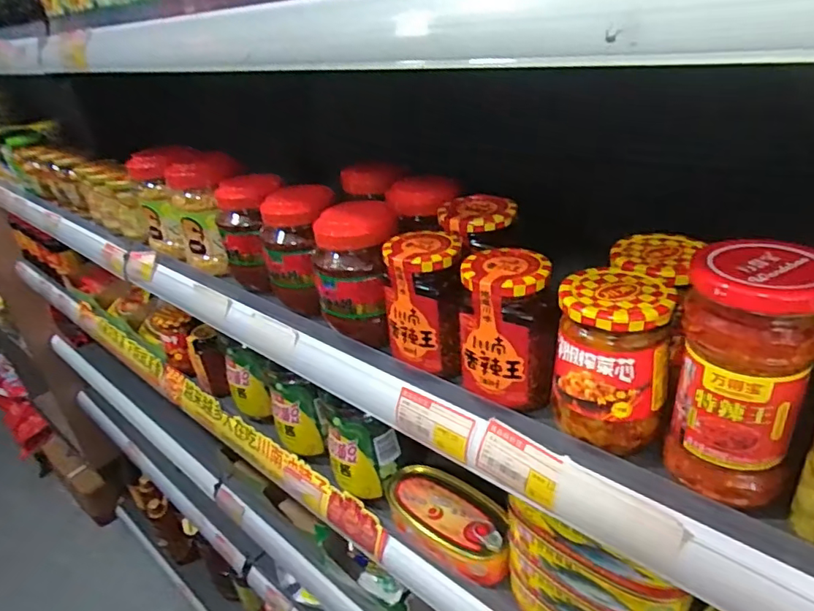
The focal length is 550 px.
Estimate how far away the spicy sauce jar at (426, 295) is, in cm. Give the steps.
Opposite edges: (424, 231), (421, 370)
True size ≈ 10.8 cm
Size in the image = √((424 − 421)² + (370 − 231)²) = 139 px
Distance from the camera = focal length × true size ÷ size in the image = 550 × 10.8 ÷ 139 = 42.7 cm
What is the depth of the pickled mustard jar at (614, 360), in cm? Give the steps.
Opposite edges: (621, 270), (600, 447)
True size ≈ 11.2 cm
Size in the image = √((621 − 600)² + (447 − 270)²) = 178 px
Distance from the camera = focal length × true size ÷ size in the image = 550 × 11.2 ÷ 178 = 34.6 cm
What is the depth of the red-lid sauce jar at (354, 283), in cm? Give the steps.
Opposite edges: (363, 200), (363, 344)
True size ≈ 12.5 cm
Size in the image = 344 − 200 = 144 px
Distance from the camera = focal length × true size ÷ size in the image = 550 × 12.5 ÷ 144 = 47.7 cm
